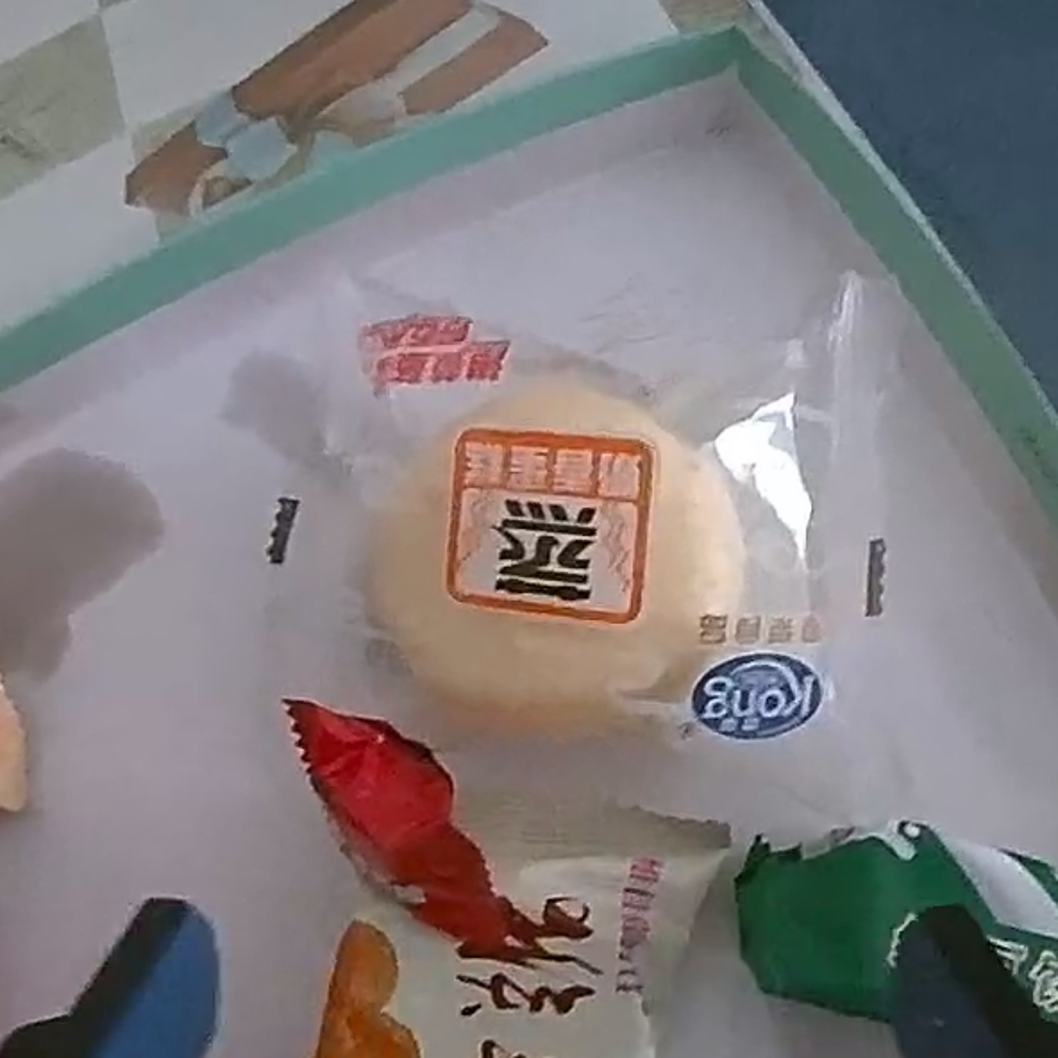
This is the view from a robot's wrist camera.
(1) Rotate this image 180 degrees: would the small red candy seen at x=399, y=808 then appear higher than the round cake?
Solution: yes
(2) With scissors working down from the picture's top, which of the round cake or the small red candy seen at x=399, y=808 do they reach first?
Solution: the round cake
